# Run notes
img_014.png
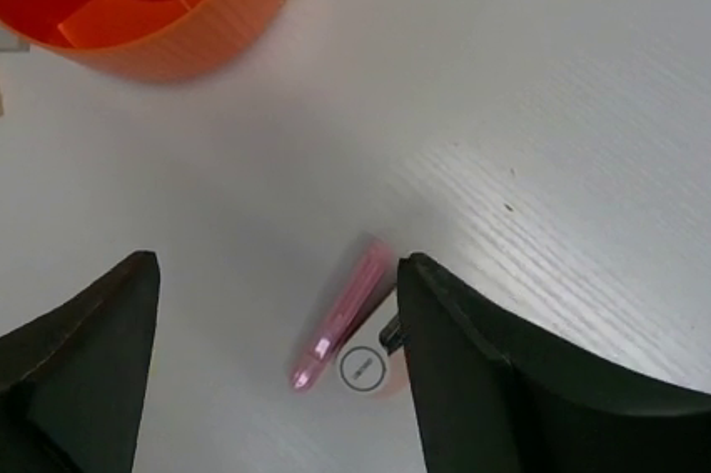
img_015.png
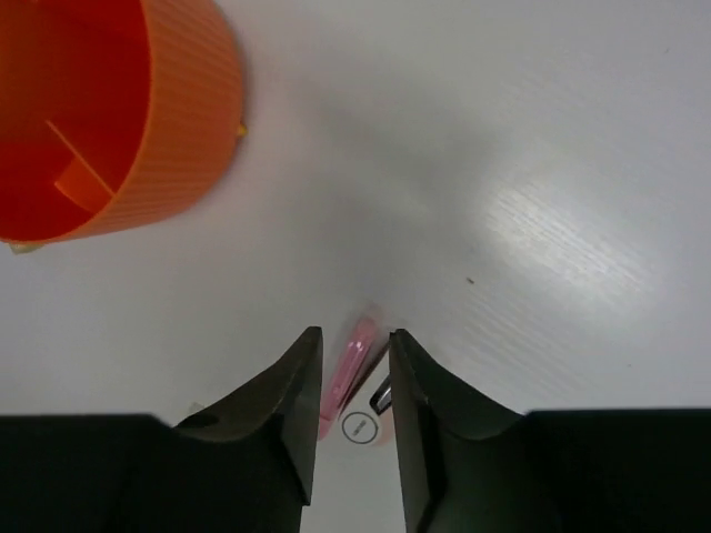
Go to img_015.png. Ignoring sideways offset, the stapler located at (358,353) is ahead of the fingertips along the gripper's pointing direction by 5 centimetres.
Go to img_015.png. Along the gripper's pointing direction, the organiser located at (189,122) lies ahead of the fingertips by 9 centimetres.
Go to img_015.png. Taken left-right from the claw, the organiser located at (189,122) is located 7 centimetres to the left.
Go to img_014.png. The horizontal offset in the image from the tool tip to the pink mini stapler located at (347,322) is 3 centimetres to the right.
